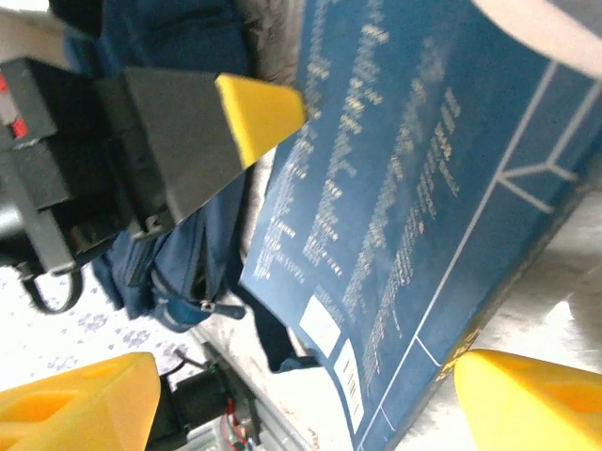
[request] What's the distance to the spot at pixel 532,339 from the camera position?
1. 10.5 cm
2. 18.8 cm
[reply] 1
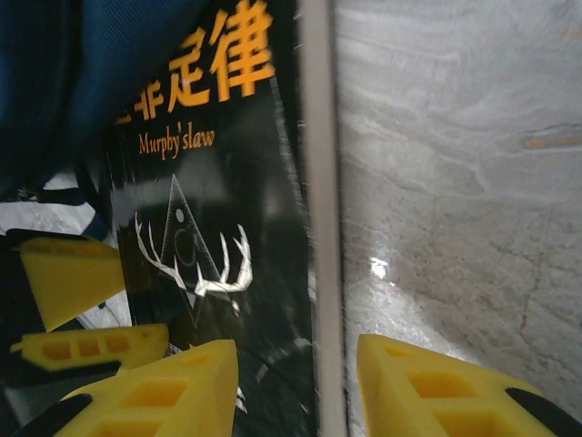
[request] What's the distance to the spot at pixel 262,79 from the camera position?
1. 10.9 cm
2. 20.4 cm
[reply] 1
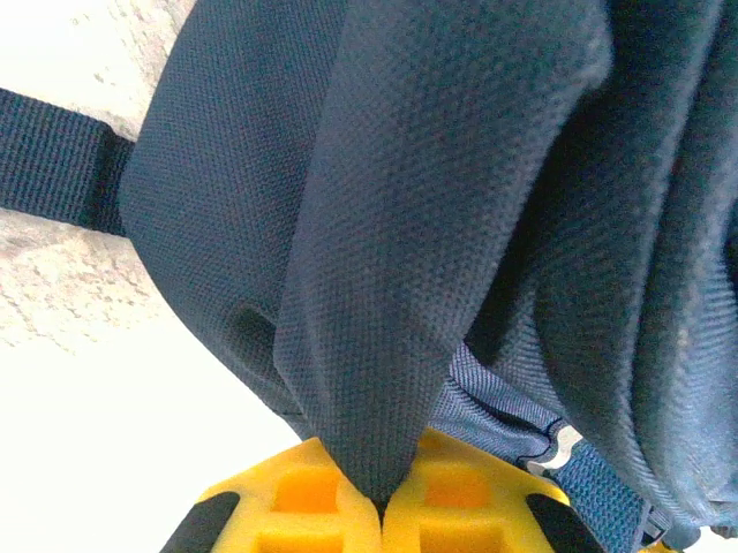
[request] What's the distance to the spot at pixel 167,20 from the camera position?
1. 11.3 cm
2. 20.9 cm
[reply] 1
